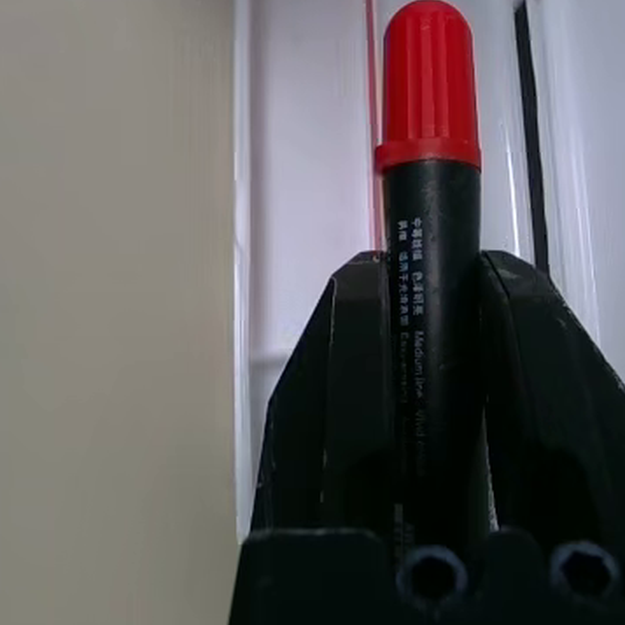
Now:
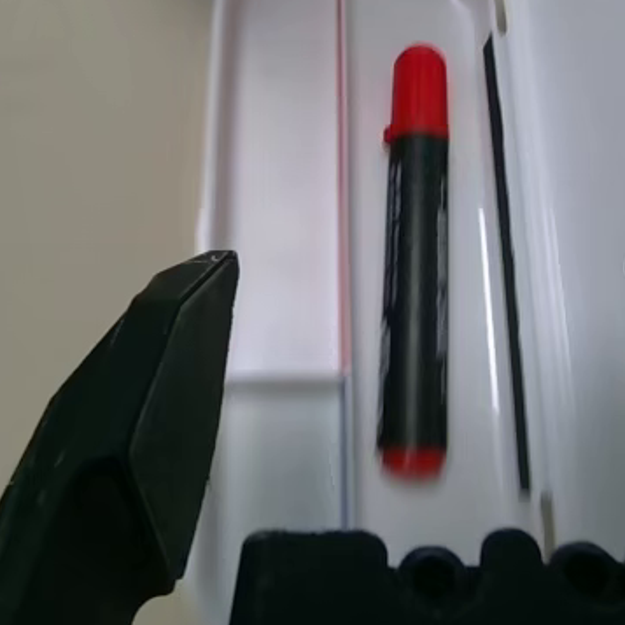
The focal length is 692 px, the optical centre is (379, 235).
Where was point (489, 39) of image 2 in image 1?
[522, 1]
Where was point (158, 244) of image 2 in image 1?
[191, 220]
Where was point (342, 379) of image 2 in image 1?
hidden
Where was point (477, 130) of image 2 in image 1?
[508, 98]
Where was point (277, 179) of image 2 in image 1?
[309, 152]
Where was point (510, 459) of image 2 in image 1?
hidden
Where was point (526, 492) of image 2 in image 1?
hidden
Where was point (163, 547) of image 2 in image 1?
on the gripper
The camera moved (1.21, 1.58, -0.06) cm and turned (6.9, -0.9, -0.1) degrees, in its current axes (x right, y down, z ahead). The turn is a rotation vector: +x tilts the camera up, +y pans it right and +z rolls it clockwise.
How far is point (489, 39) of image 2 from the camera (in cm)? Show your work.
In image 1: (522, 1)
Lens distortion: small
With the camera's turn undone = (522, 1) rotated by (-6.9, 0.9, 0.1) degrees = (529, 90)
Parallax in y = 90 - 39 = 51 px
Pixels from centre = 90 - 235 = -145 px
Depth = (focal length * move down - pixels from centre * move ahead) / parallax = (692 * 1.58 - (-145) * (-0.06)) / 51 = (1093.36 - 8.7) / 51 = 1084.66 / 51 = 21.3 cm
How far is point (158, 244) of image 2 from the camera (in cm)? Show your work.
In image 1: (191, 220)
Lens distortion: small
With the camera's turn undone = (191, 220) rotated by (-6.9, 0.9, 0.1) degrees = (202, 303)
Parallax in y = 303 - 244 = 59 px
Pixels from centre = 303 - 235 = 68 px
Depth = (focal length * move down - pixels from centre * move ahead) / parallax = (692 * 1.58 - 68 * (-0.06)) / 59 = (1093.36 - (-4.08)) / 59 = 1097.44 / 59 = 18.6 cm
